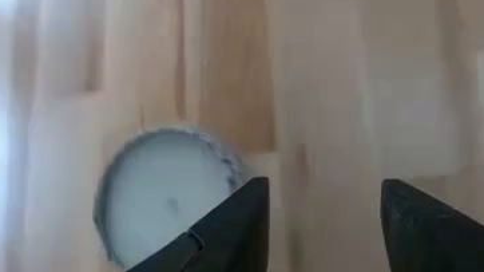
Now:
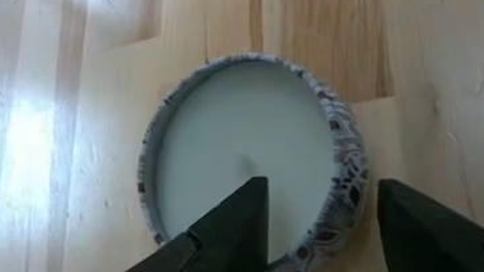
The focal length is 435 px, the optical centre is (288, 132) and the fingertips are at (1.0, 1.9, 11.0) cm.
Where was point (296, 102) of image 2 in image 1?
[207, 167]
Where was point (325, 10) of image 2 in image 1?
[231, 78]
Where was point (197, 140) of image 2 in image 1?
[139, 190]
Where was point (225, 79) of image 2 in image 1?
[159, 145]
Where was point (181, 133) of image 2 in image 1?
[124, 182]
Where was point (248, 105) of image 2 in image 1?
[175, 166]
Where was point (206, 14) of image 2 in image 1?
[141, 75]
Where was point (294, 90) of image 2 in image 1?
[207, 158]
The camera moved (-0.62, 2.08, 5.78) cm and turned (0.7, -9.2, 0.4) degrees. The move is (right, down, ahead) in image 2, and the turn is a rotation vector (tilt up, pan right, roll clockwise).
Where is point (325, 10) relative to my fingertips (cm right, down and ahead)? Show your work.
Same point in image 1: (231, 78)
Lens distortion: small
Corrected for the turn = (231, 78) rotated by (-0.7, 9.2, -0.4) degrees = (301, 84)
Shift in y = 84 − 10 = 74 px
Pixels from centre = 84 − 132 = -48 px
Depth = (focal length × move down − pixels from centre × move ahead) / shift = (435 × 2.08 − (-48) × 5.78) / 74 = (904.8 − (-277.44)) / 74 = 1182.24 / 74 = 16.0 cm
Right of the camera = (x − centre x) × depth / focal length = (325 − 288) × 16.0 / 435 = 1.4 cm
Down from the camera = (y − centre y) × depth / focal length = (10 − 132) × 16.0 / 435 = -4.5 cm
From the fingertips = (right, down, depth) − fingertips = (1.4, -4.5, 16.0) − (1.0, 1.9, 11.0) = (0.4, -6.4, 5.0) cm
Is that point where the fingertips would close? no
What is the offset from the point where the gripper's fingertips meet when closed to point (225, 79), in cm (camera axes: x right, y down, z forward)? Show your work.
Same point in image 1: (159, 145)
Lens distortion: small
Corrected for the turn = (159, 145) rotated by (-0.7, 9.2, -0.4) degrees = (232, 150)
Shift in y = 150 − 79 = 71 px
Pixels from centre = 150 − 132 = 18 px
Depth = (focal length × move down − pixels from centre × move ahead) / shift = (435 × 2.08 − 18 × 5.78) / 71 = (904.8 − 104.04) / 71 = 800.76 / 71 = 11.3 cm
Right of the camera = (x − centre x) × depth / focal length = (225 − 288) × 11.3 / 435 = -1.6 cm
Down from the camera = (y − centre y) × depth / focal length = (79 − 132) × 11.3 / 435 = -1.4 cm
From the fingertips = (right, down, depth) − fingertips = (-1.6, -1.4, 11.3) − (1.0, 1.9, 11.0) = (-2.6, -3.3, 0.3) cm
Is that point where the fingertips would close? no
